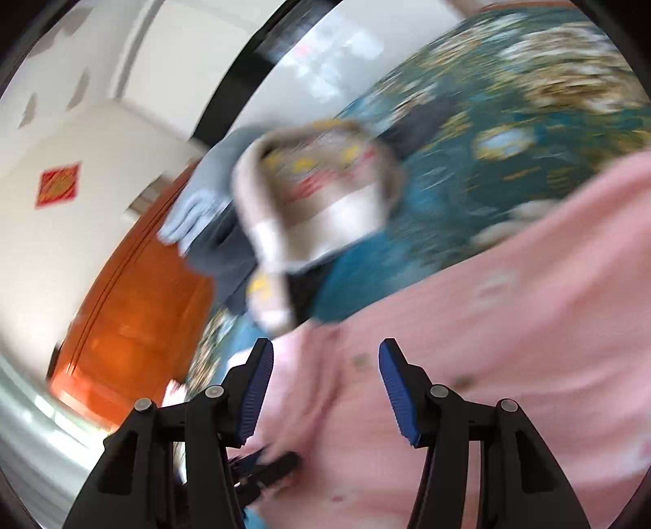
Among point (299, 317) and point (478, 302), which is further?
point (299, 317)

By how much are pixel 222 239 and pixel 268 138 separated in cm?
21.1

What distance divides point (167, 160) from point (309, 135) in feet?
5.568

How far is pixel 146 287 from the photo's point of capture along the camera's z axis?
0.957 m

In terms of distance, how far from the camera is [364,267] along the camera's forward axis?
12.57 inches

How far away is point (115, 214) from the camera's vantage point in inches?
42.30

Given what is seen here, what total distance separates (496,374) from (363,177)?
267 millimetres

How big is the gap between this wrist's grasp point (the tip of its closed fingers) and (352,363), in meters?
0.084

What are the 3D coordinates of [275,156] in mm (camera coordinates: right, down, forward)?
(-71, -179, 328)

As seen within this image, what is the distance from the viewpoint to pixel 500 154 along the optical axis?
0.199 metres

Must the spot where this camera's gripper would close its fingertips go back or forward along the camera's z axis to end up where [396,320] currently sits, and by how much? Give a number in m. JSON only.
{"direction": "forward", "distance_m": 0.059}

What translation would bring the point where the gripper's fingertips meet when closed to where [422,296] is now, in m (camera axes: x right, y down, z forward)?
(0.074, -0.023, 0.052)

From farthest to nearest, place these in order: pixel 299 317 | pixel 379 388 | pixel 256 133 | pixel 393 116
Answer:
pixel 256 133, pixel 393 116, pixel 299 317, pixel 379 388

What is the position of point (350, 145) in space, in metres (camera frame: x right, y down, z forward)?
(0.040, -0.203, 0.338)

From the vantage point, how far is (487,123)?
23.4 centimetres

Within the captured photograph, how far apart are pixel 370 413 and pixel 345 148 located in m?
0.342

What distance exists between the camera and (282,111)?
1.481 metres

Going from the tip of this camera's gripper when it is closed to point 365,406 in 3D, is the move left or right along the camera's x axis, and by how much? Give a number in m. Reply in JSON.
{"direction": "right", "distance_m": 0.030}

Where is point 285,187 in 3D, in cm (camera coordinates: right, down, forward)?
(-5.0, -12.1, 30.9)

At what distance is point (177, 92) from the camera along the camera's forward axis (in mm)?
1300

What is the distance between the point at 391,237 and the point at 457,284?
0.155m

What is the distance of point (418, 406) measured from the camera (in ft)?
0.229

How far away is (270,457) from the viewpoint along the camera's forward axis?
0.604ft

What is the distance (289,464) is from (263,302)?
26.2 cm

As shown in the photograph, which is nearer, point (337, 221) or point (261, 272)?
point (337, 221)

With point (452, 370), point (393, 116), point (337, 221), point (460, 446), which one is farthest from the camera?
point (393, 116)
